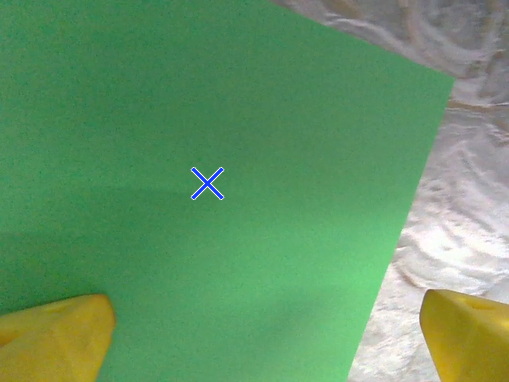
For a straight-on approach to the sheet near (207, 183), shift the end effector 2 cm left and 3 cm up.
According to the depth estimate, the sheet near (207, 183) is 9 cm from the camera.
